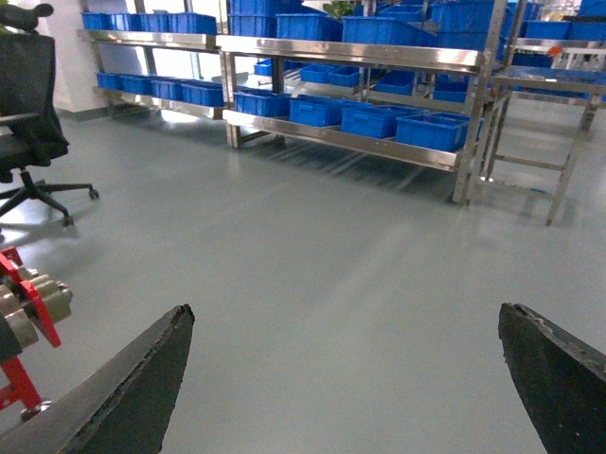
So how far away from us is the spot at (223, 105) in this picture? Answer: Its depth is about 3.21 m.
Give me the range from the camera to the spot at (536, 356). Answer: About 0.09 m from the camera.
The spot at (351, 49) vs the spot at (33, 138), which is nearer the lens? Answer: That's the spot at (33, 138).
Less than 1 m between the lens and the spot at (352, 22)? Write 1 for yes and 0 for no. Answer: 0
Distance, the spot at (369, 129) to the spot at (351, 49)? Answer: They're about 0.49 m apart.
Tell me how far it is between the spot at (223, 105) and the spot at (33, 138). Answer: That's roughly 1.55 m.
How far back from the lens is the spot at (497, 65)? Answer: 2.30 m or so.
